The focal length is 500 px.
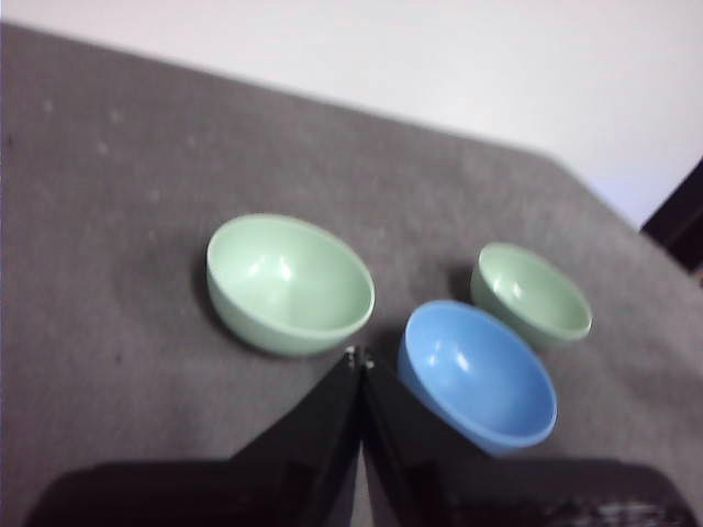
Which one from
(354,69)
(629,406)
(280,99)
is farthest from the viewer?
(354,69)

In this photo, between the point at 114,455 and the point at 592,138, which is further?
the point at 592,138

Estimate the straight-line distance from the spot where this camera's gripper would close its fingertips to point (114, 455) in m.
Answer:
0.226

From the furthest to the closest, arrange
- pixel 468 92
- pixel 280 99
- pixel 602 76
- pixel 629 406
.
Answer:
1. pixel 602 76
2. pixel 468 92
3. pixel 280 99
4. pixel 629 406

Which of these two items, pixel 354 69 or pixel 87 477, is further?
pixel 354 69

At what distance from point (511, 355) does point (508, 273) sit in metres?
0.172

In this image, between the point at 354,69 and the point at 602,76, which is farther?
the point at 602,76

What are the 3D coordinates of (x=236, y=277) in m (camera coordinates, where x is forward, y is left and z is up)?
(0.417, 0.103, -0.011)

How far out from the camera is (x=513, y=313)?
1.641ft

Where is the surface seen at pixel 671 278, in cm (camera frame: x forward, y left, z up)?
(90.5, -56.3, -2.5)

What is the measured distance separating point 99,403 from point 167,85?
1.541ft

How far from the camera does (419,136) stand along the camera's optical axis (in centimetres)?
89.6

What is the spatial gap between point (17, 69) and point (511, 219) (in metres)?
0.676

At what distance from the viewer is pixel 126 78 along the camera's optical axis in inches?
24.06

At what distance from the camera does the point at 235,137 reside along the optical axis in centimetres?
61.6

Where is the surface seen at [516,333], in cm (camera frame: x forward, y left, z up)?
(51.3, -16.1, -7.1)

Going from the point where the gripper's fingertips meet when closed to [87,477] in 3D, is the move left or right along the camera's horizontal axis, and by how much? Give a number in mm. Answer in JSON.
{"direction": "left", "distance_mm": 30}

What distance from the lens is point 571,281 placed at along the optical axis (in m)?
0.722

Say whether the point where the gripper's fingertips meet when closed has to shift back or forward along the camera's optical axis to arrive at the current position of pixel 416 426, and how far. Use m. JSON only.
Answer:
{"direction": "back", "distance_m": 0.043}

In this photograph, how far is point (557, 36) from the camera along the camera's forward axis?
3.035 ft

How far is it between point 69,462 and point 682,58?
1306 millimetres

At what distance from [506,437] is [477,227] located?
16.16 inches

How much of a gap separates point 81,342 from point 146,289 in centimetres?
6.7

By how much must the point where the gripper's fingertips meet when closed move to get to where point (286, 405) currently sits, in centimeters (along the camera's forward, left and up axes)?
(23.0, 5.3, -7.6)

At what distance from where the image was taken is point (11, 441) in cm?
27.0

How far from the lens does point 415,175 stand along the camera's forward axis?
2.508 feet

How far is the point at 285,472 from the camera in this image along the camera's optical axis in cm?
5.6
